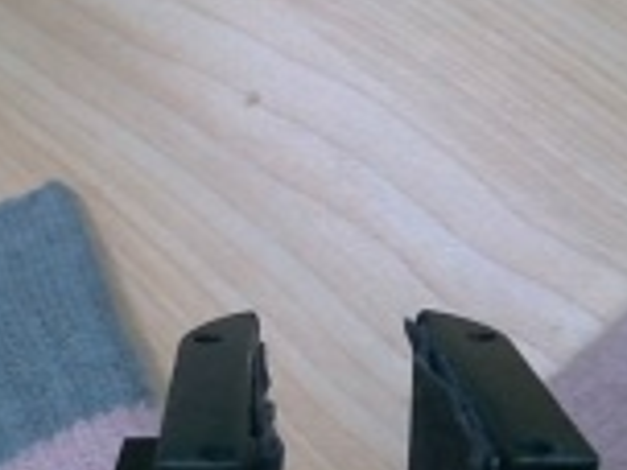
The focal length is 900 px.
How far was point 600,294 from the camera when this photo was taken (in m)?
0.195

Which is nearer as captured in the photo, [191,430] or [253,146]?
[191,430]

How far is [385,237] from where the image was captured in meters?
0.204

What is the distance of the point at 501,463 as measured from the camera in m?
0.074

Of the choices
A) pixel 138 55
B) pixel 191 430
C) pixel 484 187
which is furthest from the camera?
pixel 138 55

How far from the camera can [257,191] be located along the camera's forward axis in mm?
211

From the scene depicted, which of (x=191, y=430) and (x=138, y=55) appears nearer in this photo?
(x=191, y=430)

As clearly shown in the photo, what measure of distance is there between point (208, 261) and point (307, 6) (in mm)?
77

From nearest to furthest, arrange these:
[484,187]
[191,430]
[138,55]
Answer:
[191,430] < [484,187] < [138,55]

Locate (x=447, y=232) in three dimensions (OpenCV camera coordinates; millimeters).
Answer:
(30, 0, 204)

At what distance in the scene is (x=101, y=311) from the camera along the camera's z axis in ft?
0.624

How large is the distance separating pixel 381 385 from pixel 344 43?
9.1cm

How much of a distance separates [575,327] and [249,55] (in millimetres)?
104

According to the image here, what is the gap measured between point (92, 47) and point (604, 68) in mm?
127

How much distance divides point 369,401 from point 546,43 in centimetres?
10.3

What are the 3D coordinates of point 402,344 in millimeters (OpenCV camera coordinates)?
(19, 24, 191)

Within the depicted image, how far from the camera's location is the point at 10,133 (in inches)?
8.71

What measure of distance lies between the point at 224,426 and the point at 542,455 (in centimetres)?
2.7

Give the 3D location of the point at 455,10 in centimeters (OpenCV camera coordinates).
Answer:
(3.5, -5.6, 23.5)

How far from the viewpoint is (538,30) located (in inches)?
9.06

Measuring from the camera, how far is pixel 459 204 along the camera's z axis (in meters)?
0.207

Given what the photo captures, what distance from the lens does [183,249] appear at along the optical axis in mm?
204
